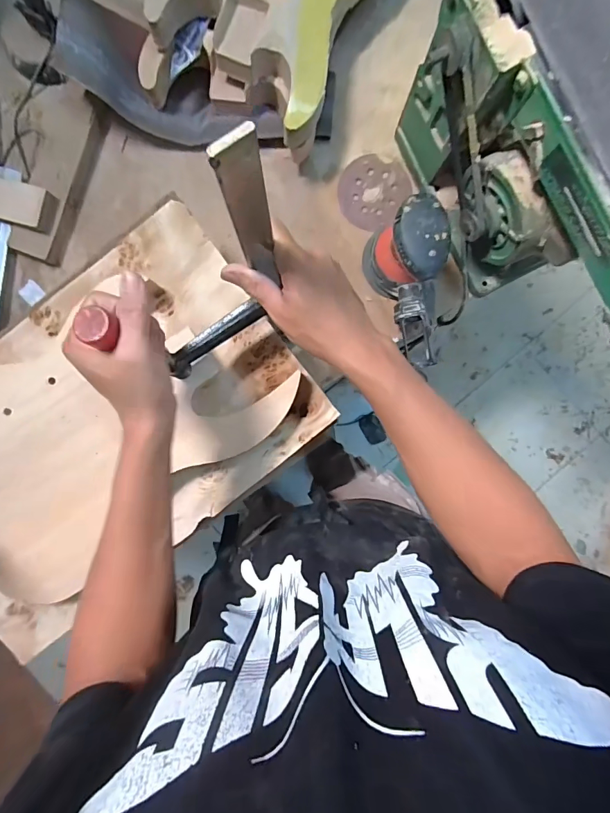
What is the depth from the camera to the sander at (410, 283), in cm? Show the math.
Opposite edges: (431, 192), (406, 357)
Real span parallel to the image plane: about 24.4 cm
Span in pixels = sqrt((431 - 406)^2 + (357 - 192)^2) = 167 px
Focal length: about 410 px
Depth = focal length * real span / span in pixels = 410 * 24.4 / 167 = 59.9 cm
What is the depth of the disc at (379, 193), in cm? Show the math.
Opposite edges: (374, 154), (374, 232)
Real span parallel to the image plane: about 12.8 cm
Span in pixels = 232 - 154 = 78 px
Depth = focal length * real span / span in pixels = 410 * 12.8 / 78 = 67.3 cm
